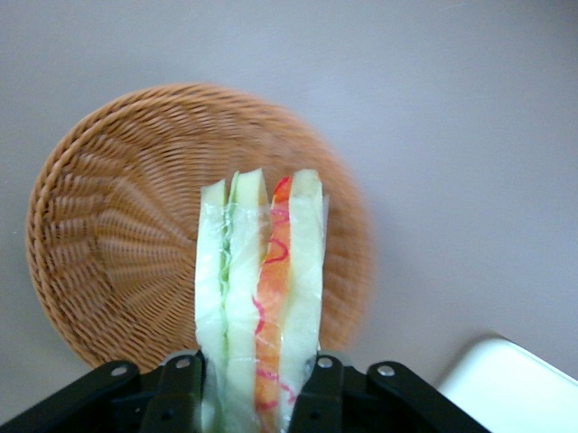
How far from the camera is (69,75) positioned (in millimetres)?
309

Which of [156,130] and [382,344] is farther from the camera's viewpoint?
[382,344]

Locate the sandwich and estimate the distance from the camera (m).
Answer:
(263, 299), 0.117 m

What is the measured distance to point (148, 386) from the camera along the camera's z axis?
109mm

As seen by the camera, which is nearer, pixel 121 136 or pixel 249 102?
pixel 249 102

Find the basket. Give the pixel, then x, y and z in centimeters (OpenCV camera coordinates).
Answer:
[118, 244], at (-16.6, 2.3, 33.5)

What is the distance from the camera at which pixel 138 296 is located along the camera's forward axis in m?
0.346

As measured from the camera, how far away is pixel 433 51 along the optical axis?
0.303 meters

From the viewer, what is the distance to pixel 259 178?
0.136m

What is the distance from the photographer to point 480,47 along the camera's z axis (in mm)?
301

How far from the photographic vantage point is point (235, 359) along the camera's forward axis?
0.116 metres

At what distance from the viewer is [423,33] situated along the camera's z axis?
0.982 ft

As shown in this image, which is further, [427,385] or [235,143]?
[235,143]

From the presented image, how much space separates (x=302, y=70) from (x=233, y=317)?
25.2 centimetres

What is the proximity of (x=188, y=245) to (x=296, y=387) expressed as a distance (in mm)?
247

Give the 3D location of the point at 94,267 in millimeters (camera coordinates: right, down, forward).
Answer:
(-191, 45, 337)

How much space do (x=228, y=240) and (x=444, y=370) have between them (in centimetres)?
34.7

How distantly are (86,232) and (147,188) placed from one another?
7.2 cm

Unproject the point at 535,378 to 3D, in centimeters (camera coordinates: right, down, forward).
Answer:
(26.2, 16.9, 37.4)
